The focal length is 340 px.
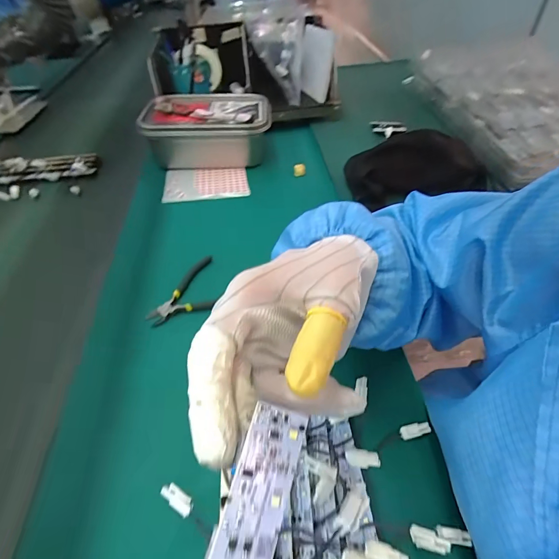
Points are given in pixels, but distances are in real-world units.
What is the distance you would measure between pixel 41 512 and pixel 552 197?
24.69 inches

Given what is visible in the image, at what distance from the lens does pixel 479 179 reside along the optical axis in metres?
0.556

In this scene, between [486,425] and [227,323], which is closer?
[227,323]

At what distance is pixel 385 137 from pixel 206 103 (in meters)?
0.373

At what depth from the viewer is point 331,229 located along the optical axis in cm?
25.4

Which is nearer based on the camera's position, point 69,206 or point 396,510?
point 396,510

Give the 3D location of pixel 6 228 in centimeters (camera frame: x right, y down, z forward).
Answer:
(-47.4, -8.9, 58.9)

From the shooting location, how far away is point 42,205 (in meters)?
0.605

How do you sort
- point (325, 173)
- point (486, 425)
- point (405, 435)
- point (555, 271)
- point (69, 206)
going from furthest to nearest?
point (325, 173), point (69, 206), point (405, 435), point (555, 271), point (486, 425)

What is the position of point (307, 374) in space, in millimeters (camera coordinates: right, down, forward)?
(11, 39, 138)

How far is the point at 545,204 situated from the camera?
249mm

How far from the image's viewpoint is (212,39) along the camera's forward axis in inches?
32.55

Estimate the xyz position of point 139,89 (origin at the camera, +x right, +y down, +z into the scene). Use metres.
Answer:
(-0.603, -0.820, 1.465)

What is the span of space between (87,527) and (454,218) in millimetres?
555

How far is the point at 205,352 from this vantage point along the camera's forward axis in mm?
146

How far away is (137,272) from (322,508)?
0.457m

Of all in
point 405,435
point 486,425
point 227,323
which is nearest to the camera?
point 227,323

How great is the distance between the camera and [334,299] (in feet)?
0.518

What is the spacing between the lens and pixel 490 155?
568 millimetres

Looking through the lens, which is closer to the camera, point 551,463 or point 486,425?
point 551,463

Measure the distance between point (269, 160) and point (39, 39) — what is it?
2.113 feet

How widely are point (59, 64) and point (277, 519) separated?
1.460m

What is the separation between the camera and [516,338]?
11.04 inches
